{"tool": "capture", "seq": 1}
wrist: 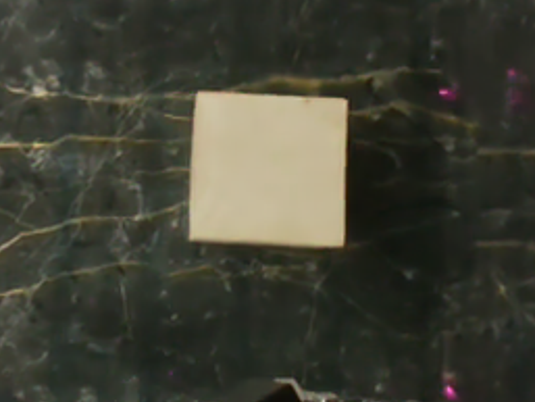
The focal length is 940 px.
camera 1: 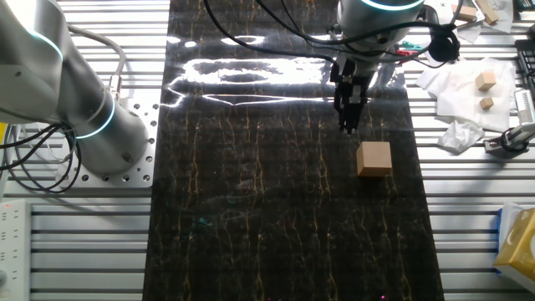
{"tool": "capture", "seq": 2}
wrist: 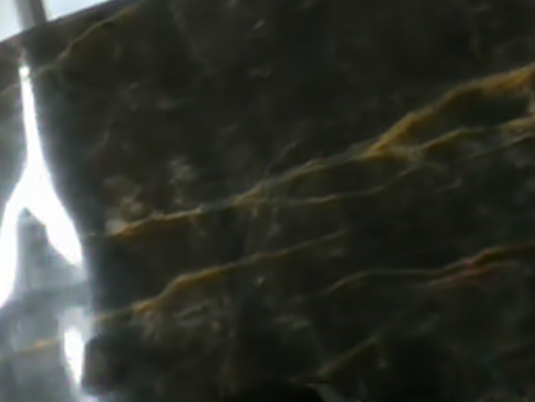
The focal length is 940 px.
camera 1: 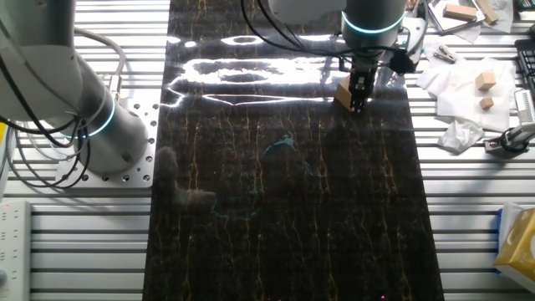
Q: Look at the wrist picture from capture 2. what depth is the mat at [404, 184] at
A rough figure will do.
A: 28cm
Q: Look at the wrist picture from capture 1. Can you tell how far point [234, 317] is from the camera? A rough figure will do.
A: 42cm
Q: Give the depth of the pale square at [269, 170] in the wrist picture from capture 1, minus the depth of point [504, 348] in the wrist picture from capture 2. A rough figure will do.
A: 10cm
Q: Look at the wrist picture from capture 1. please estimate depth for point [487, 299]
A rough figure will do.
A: 44cm
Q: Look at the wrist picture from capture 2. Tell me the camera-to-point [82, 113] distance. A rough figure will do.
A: 29cm
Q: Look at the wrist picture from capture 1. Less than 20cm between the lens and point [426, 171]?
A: no
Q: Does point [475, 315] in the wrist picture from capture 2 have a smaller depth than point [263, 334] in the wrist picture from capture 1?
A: yes
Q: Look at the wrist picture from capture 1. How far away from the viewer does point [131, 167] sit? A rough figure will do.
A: 43cm
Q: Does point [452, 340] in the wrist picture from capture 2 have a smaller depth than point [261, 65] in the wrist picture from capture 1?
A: yes
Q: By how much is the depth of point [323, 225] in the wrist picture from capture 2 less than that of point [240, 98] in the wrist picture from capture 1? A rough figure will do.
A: 9cm
